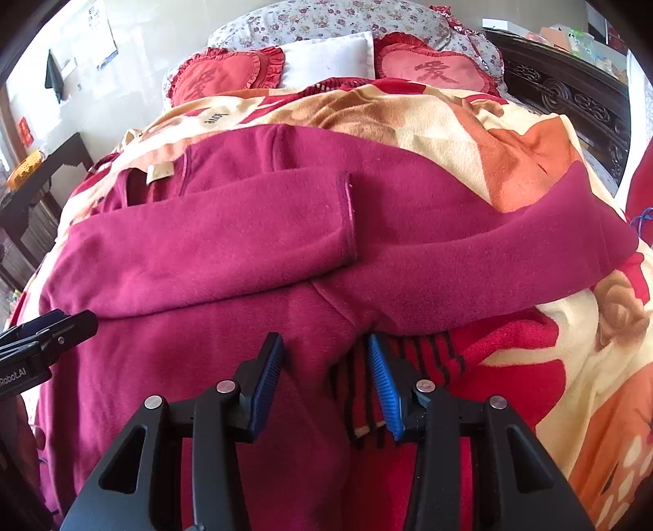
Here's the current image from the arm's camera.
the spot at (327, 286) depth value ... 12.8 centimetres
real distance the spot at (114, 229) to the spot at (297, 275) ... 22.0 centimetres
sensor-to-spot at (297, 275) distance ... 13.3 centimetres
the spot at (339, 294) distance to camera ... 12.6 centimetres
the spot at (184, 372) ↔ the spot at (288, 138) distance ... 18.2 centimetres
